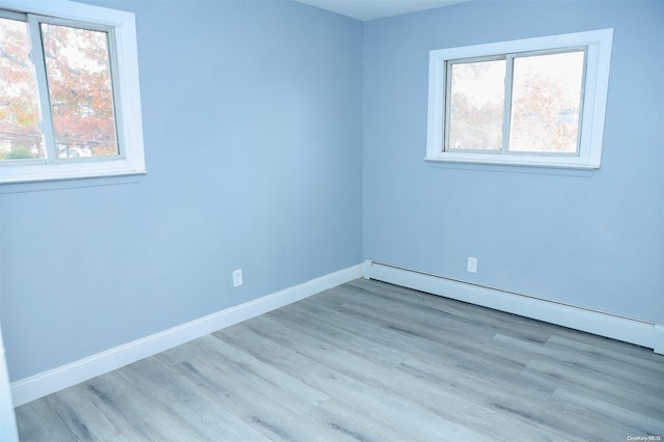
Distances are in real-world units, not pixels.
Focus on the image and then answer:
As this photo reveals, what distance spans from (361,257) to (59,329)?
8.85ft

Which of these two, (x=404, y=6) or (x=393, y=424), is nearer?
(x=393, y=424)

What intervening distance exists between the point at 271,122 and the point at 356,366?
1.91 metres

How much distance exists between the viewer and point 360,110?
4.22 m

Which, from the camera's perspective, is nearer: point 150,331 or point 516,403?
point 516,403

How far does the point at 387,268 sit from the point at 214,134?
6.88 ft

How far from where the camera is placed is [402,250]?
13.6 ft

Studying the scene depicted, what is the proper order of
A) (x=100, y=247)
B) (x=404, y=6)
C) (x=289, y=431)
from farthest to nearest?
1. (x=404, y=6)
2. (x=100, y=247)
3. (x=289, y=431)

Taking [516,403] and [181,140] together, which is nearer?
[516,403]

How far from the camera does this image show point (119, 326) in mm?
2738

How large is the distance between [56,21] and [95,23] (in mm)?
189

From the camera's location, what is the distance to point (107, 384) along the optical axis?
2.57 meters

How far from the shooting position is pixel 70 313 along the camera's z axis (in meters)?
2.52

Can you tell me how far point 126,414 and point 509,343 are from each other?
2.41m

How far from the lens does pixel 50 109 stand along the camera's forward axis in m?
2.38

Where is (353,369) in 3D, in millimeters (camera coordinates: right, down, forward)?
(131, 920, 2736)

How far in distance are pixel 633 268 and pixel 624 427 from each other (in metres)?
1.21

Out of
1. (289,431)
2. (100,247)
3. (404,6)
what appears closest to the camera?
(289,431)

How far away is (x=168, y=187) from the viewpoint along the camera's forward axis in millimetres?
2871

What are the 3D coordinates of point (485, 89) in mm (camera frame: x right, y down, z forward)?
(1221, -1047, 3533)

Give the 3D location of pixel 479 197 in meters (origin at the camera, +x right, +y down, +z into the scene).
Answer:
(1.20, -0.19, 3.59)

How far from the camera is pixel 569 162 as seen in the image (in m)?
3.11

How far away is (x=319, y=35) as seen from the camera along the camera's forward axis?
12.1 feet
